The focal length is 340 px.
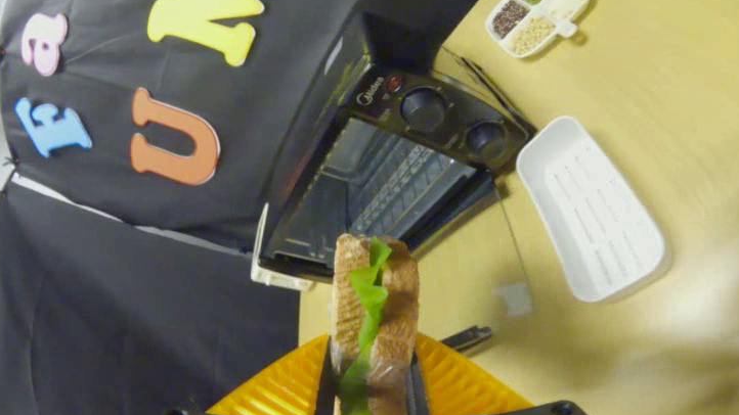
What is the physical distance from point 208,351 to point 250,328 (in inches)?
8.99

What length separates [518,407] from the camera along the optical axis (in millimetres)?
72

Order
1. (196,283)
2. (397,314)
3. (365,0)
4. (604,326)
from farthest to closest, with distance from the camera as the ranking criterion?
(196,283) > (365,0) > (604,326) > (397,314)

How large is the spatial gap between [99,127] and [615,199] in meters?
1.133

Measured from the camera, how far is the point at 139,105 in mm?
678

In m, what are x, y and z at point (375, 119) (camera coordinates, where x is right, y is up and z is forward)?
(0.005, 0.084, 0.266)

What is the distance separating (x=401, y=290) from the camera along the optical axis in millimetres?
119

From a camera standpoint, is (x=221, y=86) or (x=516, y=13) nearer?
(x=516, y=13)

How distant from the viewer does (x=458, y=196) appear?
354 mm

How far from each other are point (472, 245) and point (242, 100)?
64.8cm

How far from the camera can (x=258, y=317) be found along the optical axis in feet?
3.518

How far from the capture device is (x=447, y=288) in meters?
0.368

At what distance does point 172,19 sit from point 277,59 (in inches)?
11.36

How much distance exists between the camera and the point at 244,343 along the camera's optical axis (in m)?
1.102

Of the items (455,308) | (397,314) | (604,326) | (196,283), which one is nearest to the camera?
(397,314)

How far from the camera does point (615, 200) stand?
204 mm

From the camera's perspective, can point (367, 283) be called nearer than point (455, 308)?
Yes

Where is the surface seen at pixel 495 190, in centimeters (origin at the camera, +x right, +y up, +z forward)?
(13.6, 2.0, 33.5)

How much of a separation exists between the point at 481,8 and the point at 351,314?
62.6 centimetres

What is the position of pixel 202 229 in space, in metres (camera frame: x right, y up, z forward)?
(-0.600, -0.091, 1.070)

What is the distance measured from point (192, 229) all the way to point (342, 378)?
1.152 meters

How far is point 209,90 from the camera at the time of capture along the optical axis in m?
0.679

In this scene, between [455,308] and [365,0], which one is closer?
[455,308]
